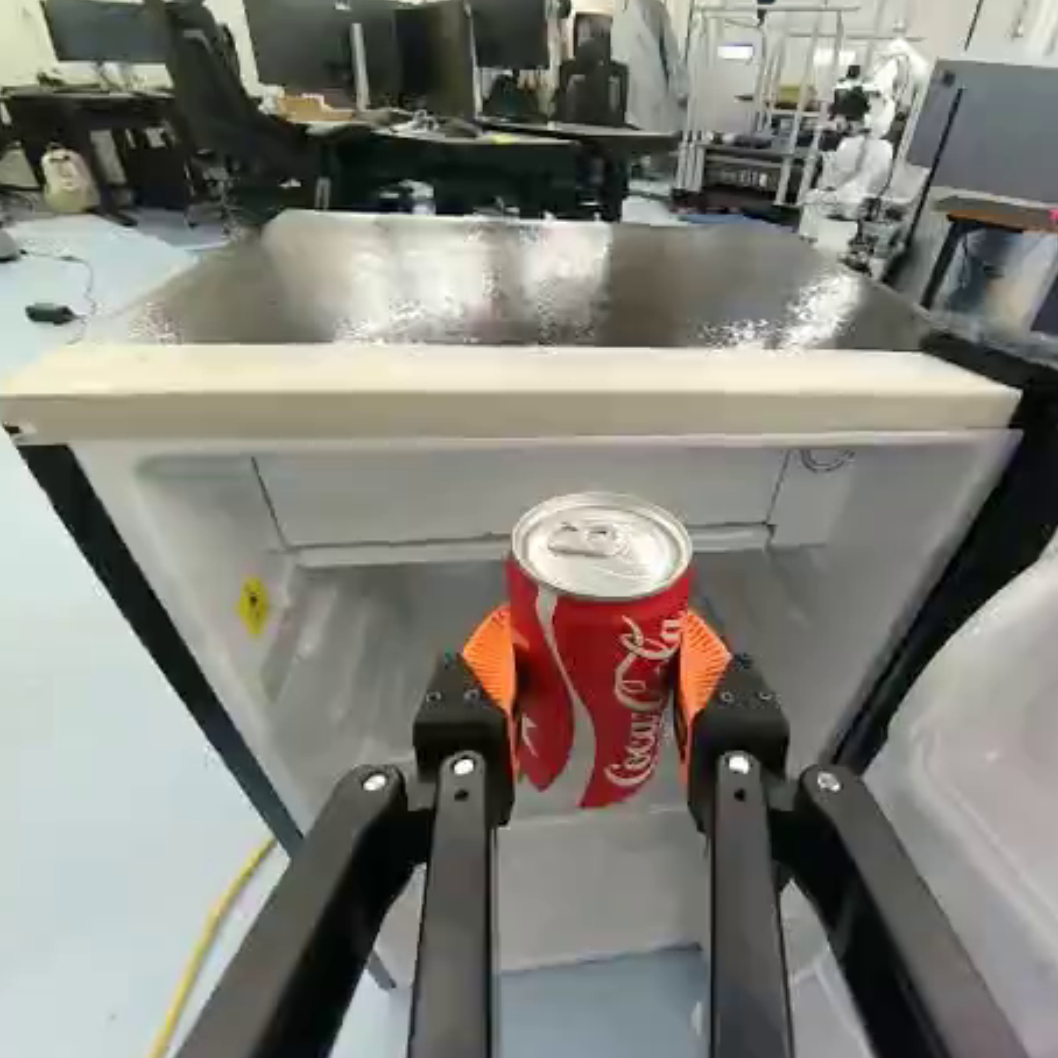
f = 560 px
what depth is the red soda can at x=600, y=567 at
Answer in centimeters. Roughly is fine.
Approximately 16 centimeters.
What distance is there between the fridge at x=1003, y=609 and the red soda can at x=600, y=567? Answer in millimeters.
Approximately 200 millimeters.
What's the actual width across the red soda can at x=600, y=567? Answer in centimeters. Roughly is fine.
Approximately 5 centimeters.
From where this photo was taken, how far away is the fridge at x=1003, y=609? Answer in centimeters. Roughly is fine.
Approximately 25 centimeters.
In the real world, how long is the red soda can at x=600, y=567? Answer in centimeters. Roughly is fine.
Approximately 11 centimeters.
